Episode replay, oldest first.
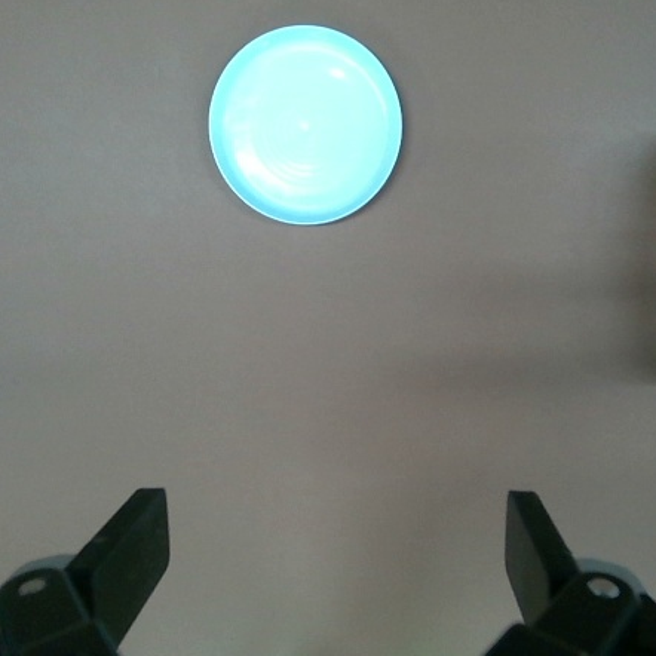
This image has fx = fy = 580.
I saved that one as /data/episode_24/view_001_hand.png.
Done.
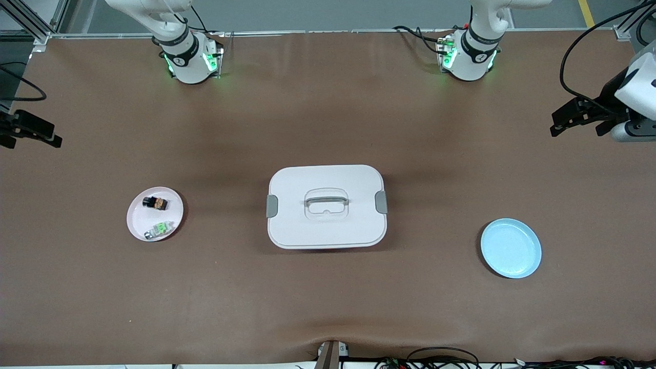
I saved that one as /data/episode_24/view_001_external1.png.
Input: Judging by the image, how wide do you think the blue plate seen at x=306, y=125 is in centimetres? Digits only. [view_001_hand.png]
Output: 18.6
